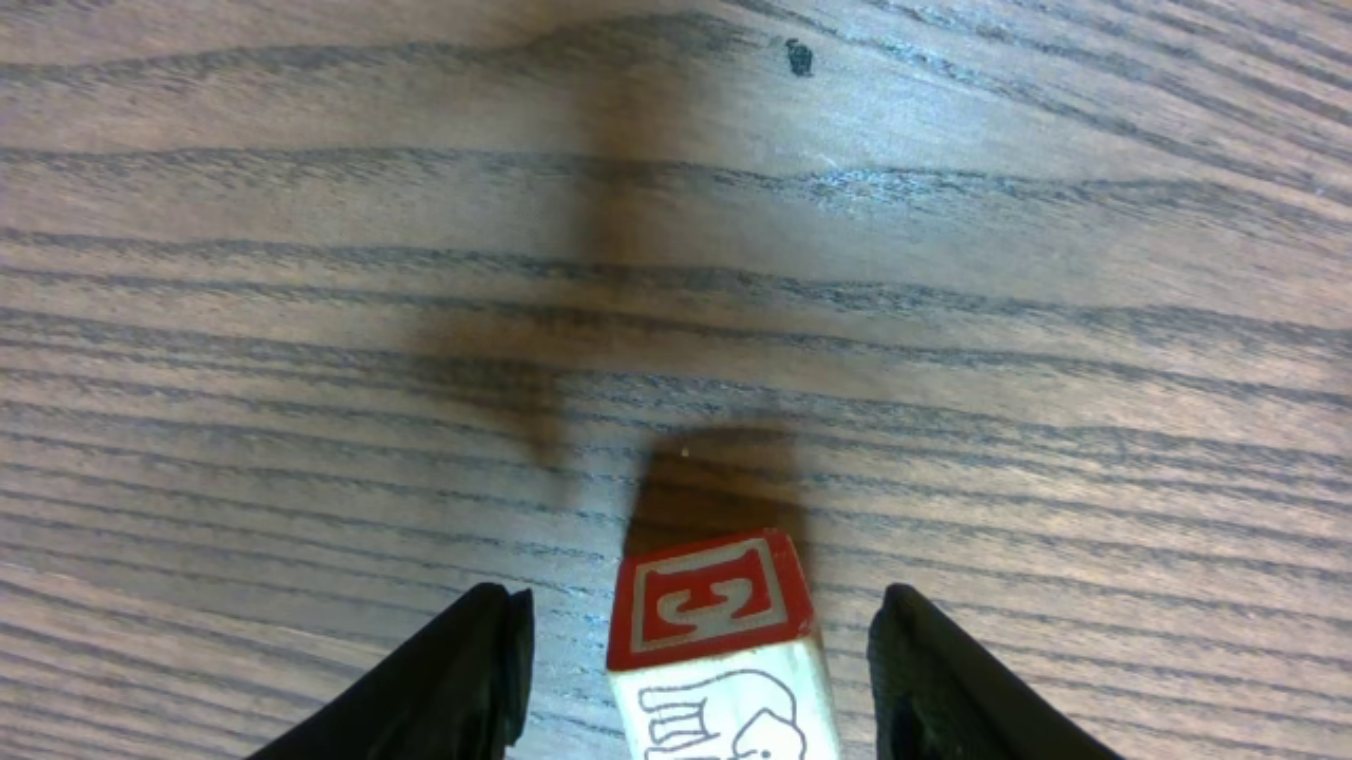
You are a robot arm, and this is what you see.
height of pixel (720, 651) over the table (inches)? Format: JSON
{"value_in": 1.2}
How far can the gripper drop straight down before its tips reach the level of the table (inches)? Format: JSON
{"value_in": 1.0}
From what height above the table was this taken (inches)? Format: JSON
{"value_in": 4.2}
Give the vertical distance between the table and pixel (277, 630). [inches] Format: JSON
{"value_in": 0.0}
